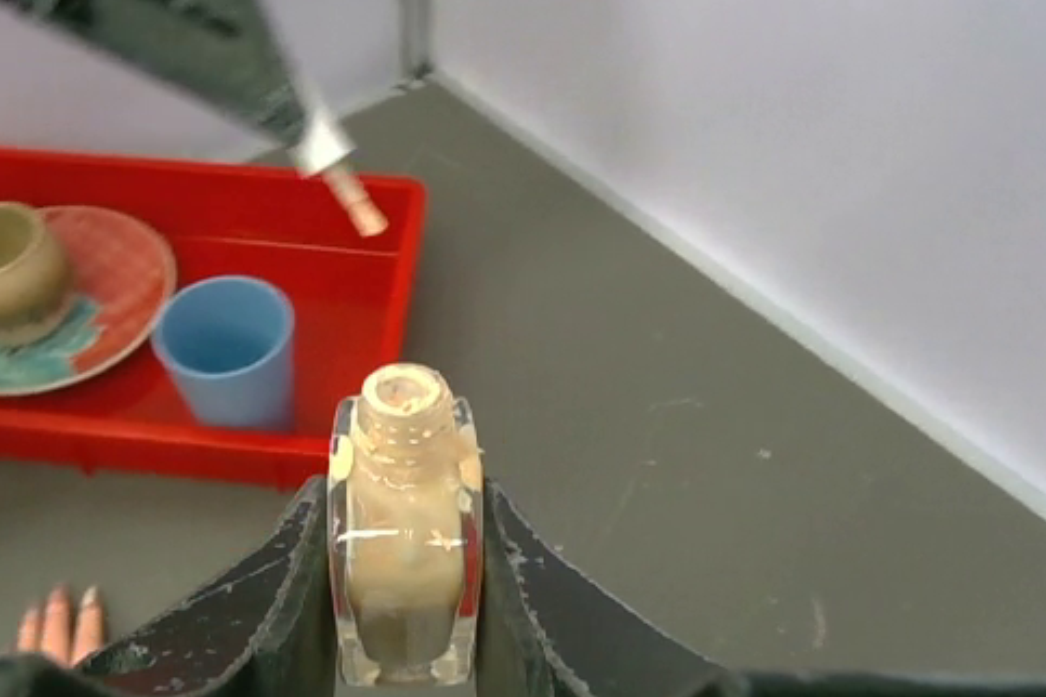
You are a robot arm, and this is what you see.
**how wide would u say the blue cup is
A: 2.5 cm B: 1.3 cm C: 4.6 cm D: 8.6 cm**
D: 8.6 cm

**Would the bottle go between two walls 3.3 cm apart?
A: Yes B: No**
A: Yes

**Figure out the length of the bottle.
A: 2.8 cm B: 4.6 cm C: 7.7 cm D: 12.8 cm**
B: 4.6 cm

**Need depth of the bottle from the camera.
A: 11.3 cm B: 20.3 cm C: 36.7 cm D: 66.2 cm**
A: 11.3 cm

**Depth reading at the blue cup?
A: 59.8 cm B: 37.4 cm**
A: 59.8 cm

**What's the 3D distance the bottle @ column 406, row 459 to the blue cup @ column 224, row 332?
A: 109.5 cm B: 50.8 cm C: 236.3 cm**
B: 50.8 cm

